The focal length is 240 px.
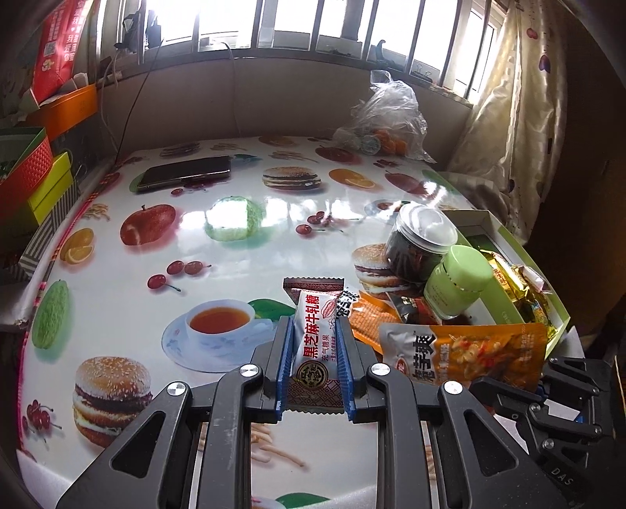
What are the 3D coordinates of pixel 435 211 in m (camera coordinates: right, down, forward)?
(0.141, -0.059, 0.243)

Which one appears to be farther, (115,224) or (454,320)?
(115,224)

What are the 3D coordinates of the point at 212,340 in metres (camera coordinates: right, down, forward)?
(-0.079, 0.062, 0.175)

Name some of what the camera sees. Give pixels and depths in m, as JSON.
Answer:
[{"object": "phone", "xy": [183, 172], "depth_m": 0.332}, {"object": "plastic bag", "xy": [387, 121], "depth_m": 0.438}]

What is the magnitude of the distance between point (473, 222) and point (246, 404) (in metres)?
0.424

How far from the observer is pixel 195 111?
426 millimetres

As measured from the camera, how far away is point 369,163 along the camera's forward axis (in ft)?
1.516

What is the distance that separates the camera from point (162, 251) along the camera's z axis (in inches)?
8.99

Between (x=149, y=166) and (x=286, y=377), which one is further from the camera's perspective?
(x=149, y=166)

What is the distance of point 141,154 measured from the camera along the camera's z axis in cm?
39.6

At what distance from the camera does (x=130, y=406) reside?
12.1 centimetres

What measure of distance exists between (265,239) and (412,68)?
2.317 feet

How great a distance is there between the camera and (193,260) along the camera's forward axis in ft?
0.747

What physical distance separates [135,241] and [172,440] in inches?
10.49

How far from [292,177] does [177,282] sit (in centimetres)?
24.5

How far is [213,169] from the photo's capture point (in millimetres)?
342

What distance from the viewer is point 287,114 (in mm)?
502

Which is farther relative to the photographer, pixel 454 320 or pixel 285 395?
pixel 454 320
